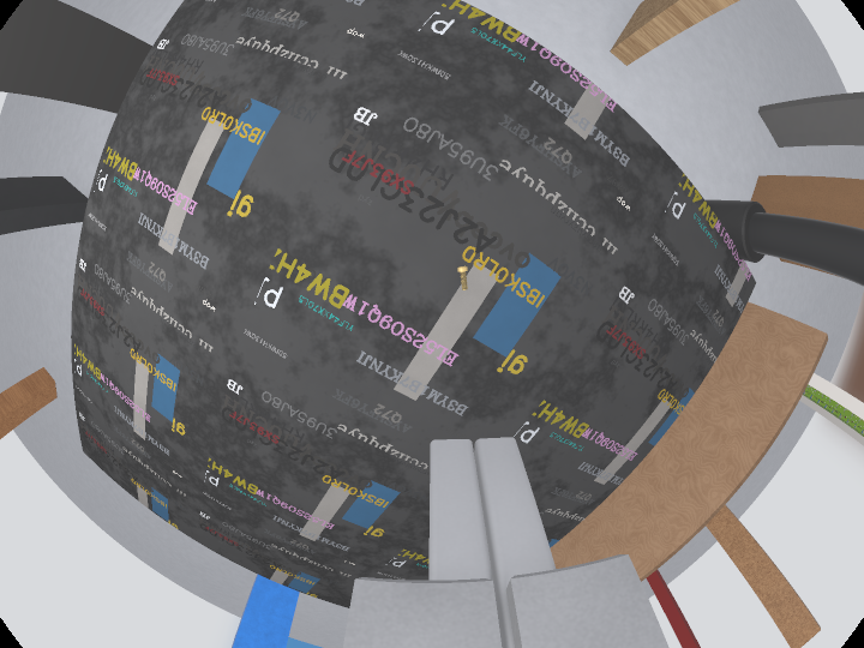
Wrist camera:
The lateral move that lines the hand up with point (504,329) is 64 mm right.
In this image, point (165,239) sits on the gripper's left.
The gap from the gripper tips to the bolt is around 240 mm.
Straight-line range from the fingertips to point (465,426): 297 mm.
